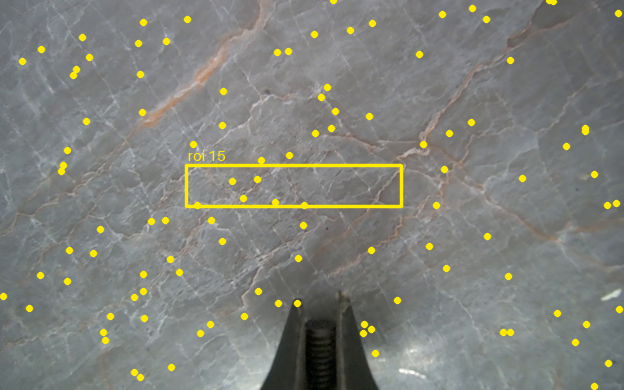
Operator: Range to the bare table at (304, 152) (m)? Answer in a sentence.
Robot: In camera coordinates, the bare table at (304, 152) has a depth of 0.102 metres.
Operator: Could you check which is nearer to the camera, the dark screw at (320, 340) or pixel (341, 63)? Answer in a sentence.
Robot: Between the dark screw at (320, 340) and pixel (341, 63), the one more in the foreground is the dark screw at (320, 340).
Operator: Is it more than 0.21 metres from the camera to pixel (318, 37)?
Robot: No
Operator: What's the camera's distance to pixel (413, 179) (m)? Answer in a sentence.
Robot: Looking through the camera, pixel (413, 179) is about 0.098 metres away.
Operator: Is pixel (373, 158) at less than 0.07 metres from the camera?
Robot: No
